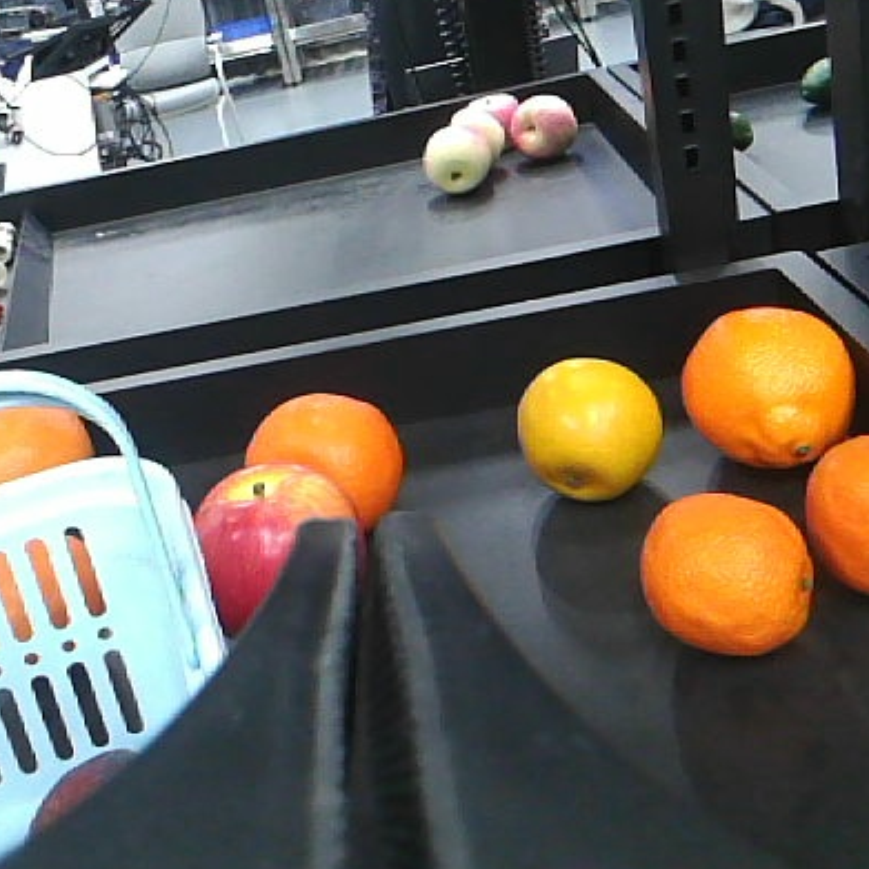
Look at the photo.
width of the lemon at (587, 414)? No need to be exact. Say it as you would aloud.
eight centimetres
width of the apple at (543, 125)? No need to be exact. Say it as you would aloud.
eight centimetres
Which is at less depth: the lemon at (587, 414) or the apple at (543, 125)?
the lemon
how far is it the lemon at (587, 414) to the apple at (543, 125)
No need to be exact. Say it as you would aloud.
eighty centimetres
